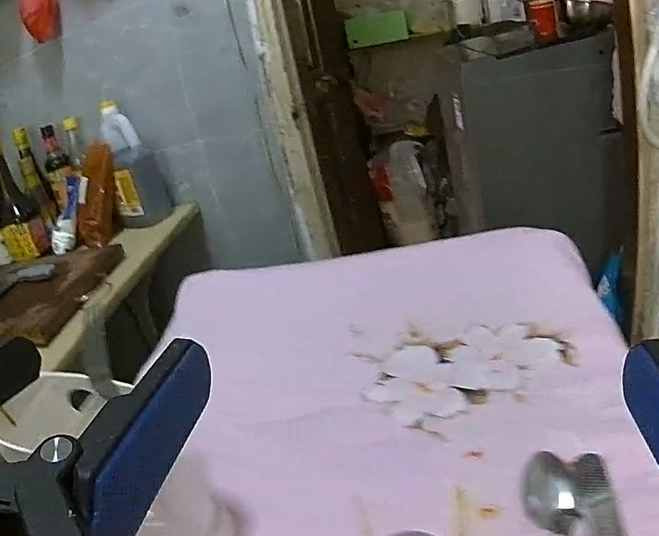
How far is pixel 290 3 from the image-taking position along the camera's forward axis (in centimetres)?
89.3

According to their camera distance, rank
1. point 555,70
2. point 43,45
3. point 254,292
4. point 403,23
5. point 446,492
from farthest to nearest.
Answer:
point 403,23 → point 555,70 → point 43,45 → point 254,292 → point 446,492

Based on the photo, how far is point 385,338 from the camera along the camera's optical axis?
480 millimetres

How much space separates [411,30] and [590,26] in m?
0.912

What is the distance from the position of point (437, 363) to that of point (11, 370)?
0.349 m

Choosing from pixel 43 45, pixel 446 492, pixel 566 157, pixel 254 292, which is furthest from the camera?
pixel 566 157

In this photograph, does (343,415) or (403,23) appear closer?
(343,415)

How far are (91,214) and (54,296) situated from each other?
0.820 ft

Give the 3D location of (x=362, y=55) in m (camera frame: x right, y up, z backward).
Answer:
(0.123, 0.900, -1.963)

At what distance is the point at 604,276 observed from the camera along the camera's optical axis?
1259 mm

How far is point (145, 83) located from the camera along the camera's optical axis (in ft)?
2.887

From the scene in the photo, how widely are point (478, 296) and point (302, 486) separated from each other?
0.879 feet

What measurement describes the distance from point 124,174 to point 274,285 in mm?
462

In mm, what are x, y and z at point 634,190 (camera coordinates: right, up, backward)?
(665, 156, -926)

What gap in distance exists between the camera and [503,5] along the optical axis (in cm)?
168.9

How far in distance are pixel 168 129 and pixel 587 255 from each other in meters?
1.183

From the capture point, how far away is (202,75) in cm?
86.1

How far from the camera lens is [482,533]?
0.272m

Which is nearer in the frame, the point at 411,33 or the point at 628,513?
the point at 628,513

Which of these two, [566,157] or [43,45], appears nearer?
[43,45]

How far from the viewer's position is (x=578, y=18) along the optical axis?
1.092m

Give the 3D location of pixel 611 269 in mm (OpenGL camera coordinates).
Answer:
(784, -22, -1229)

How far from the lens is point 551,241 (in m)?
0.534
